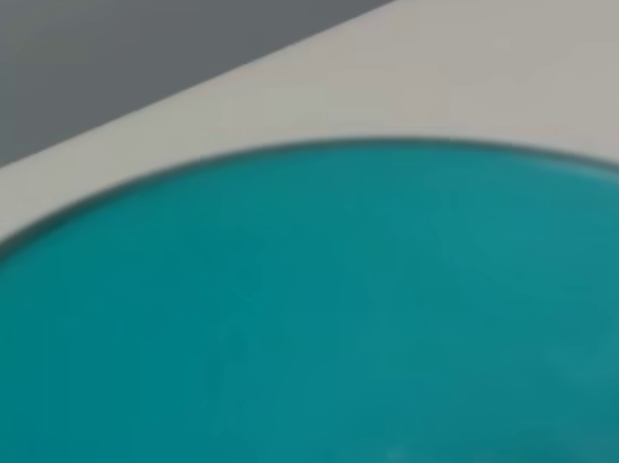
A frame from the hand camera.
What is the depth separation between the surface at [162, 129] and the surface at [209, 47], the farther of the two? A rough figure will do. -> The front-to-back separation from the surface at [162, 129] back to the surface at [209, 47] is 19 cm.
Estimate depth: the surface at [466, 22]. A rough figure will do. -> Measured from the camera, the surface at [466, 22] is 32 cm away.
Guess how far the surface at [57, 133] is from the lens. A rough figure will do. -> In this image, the depth of the surface at [57, 133] is roughly 44 cm.
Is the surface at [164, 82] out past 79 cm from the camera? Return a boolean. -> False
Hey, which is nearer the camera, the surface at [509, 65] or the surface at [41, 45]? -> Of the surface at [509, 65] and the surface at [41, 45], the shallower in depth is the surface at [509, 65].
